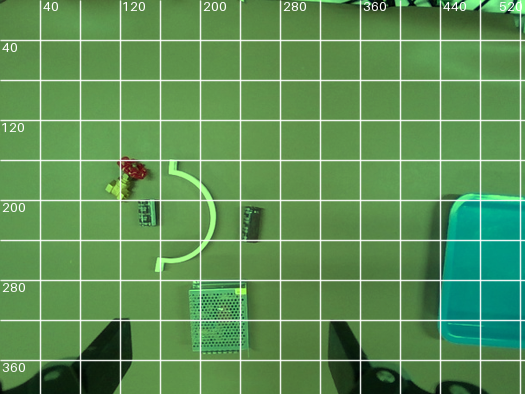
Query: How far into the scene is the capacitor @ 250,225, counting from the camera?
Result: 574 mm.
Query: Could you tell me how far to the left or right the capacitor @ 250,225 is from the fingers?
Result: Right 8 mm.
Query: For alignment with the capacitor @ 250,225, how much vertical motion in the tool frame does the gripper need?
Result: Up 2 mm.
